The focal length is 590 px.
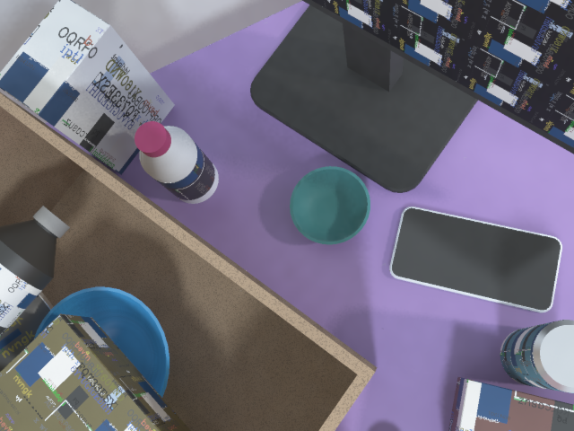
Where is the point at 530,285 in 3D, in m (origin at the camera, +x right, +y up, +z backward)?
(0.236, -0.068, -0.567)

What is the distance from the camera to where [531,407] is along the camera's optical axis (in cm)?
48.7

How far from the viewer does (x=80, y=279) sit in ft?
2.12

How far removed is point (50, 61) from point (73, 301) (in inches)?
8.60

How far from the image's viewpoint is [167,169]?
55.2 cm

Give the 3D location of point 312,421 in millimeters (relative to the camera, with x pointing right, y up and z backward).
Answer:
(25, -201, -573)

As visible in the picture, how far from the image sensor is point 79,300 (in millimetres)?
556

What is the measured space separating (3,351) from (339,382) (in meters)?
0.32

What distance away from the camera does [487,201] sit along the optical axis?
0.60 m

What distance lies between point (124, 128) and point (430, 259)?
1.133ft

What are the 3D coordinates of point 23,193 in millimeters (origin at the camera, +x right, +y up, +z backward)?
(-274, 23, -614)

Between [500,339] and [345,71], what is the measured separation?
0.32m

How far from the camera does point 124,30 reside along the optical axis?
0.81 meters

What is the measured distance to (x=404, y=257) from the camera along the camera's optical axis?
0.59m

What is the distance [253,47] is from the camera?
684 millimetres

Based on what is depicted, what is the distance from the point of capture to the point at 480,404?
49.3 centimetres
